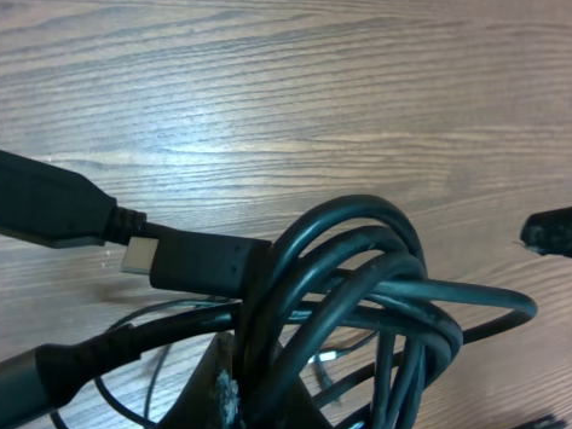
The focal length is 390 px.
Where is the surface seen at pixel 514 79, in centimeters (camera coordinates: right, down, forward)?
(27.0, -16.1, 48.7)

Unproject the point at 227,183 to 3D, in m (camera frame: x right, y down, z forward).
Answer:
(-0.054, -0.029, 0.357)

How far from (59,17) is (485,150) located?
45.4 centimetres

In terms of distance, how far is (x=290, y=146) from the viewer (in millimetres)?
380

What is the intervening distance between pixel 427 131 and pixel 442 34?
0.358ft

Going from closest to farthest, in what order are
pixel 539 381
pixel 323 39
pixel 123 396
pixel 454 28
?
pixel 123 396 < pixel 323 39 < pixel 454 28 < pixel 539 381

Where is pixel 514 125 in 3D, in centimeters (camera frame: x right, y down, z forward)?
(27.1, -10.7, 48.9)

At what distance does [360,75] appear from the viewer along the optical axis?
1.337 ft

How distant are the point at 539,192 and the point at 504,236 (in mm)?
77

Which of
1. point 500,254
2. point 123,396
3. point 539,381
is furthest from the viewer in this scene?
point 539,381

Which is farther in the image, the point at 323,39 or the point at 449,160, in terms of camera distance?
the point at 449,160

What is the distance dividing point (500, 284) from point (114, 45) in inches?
19.16

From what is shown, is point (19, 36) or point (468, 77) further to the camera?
point (468, 77)

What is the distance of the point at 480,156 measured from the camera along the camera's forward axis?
470 millimetres

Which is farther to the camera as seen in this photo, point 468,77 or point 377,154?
point 468,77

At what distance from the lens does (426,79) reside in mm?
438

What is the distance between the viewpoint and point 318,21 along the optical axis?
0.388 m

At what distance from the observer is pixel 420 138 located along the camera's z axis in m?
0.437

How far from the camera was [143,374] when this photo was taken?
33.2cm

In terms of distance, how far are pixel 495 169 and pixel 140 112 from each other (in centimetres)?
40.0

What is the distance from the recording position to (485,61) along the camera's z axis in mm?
469

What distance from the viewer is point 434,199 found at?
0.447 meters

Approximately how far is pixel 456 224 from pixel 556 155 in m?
0.180
